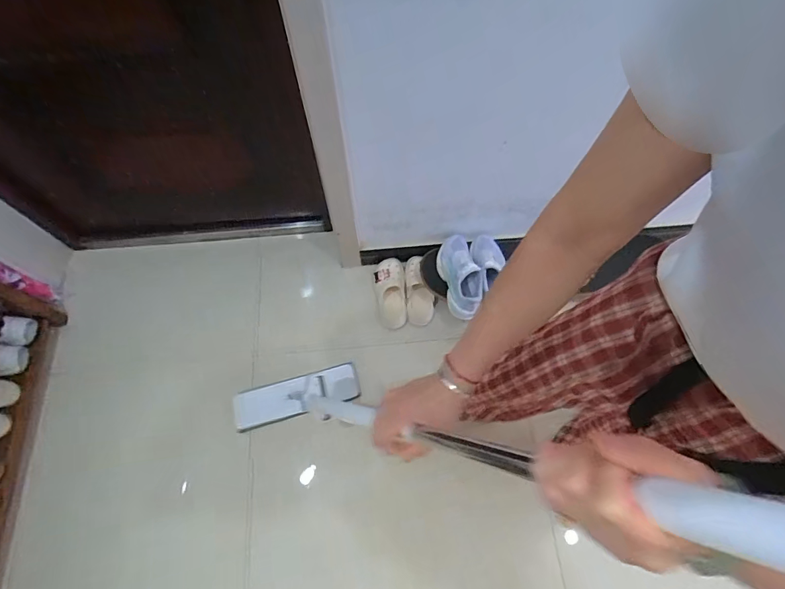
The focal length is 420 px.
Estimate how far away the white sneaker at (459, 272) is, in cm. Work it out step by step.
Opposite edges: (448, 237), (471, 318)
Actual size across the line of sight ≈ 23.9 cm
Size in the image = √((471 - 448)² + (318 - 237)²) = 84 px
Distance = focal length × actual size / size in the image = 420 × 23.9 / 84 = 119.5 cm
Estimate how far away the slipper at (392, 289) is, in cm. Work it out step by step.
Opposite edges: (388, 258), (392, 330)
Actual size across the line of sight ≈ 22.2 cm
Size in the image = √((392 - 388)² + (330 - 258)²) = 72 px
Distance = focal length × actual size / size in the image = 420 × 22.2 / 72 = 129.5 cm
